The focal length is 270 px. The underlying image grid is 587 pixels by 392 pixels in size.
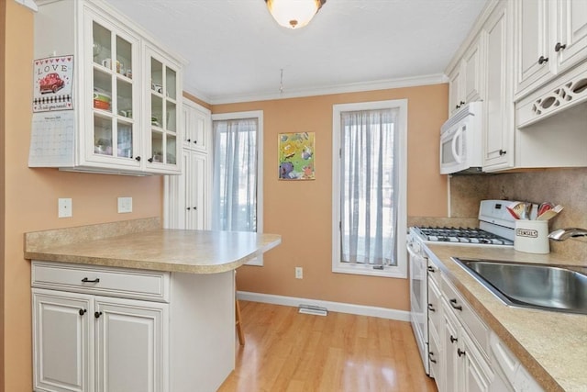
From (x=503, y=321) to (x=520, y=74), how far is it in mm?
1238

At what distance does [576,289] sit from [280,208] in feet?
7.96

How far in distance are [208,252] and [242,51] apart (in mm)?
1699

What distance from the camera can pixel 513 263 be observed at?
1.34 meters

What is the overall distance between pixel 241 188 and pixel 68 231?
184 cm

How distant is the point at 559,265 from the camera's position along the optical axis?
1.28 m

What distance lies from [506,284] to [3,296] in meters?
2.61

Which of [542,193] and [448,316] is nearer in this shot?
[448,316]

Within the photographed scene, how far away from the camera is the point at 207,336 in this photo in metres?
1.64

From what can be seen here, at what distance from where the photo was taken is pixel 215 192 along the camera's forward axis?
3402mm

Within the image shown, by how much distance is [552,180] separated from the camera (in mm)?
1629

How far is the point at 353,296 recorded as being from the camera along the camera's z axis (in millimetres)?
2912

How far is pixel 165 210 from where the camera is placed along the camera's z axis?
2.57 meters

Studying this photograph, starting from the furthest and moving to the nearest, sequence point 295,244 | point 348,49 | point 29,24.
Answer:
point 295,244 > point 348,49 > point 29,24

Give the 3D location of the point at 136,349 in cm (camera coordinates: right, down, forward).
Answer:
(-79, 77, 135)

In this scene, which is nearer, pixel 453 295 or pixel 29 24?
pixel 453 295

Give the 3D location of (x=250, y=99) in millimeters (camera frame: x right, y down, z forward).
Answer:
(-511, -1154, 3234)

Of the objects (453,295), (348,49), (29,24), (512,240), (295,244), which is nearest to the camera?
(453,295)

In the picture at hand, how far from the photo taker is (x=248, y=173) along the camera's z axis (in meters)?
3.31

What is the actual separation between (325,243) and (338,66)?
5.90ft

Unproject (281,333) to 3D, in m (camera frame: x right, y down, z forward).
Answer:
(-0.11, 1.26, 2.48)

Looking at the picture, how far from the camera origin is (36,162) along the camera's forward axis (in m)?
1.52

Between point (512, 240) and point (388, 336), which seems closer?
point (512, 240)
